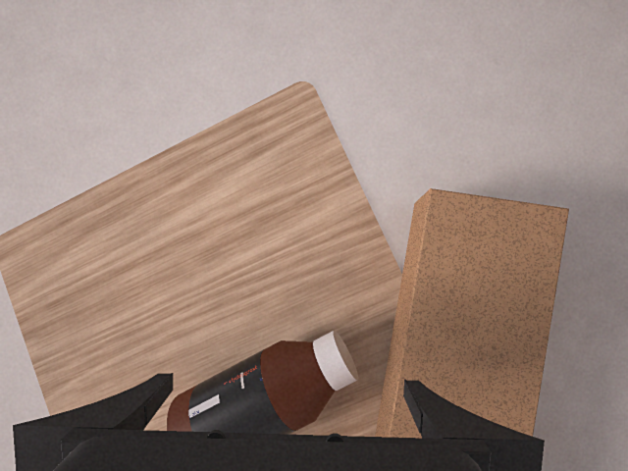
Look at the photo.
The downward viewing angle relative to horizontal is 81°.
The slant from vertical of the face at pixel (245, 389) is 59°.
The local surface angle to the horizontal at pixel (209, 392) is 52°.
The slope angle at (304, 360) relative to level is 45°.
